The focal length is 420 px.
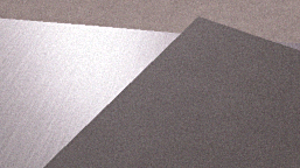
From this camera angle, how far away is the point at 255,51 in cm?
49.7

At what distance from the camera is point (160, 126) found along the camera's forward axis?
42.9cm

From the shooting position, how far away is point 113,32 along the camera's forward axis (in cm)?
55.0

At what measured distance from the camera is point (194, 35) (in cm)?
53.0

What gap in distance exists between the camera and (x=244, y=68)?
1.570 ft

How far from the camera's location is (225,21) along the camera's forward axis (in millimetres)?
1999
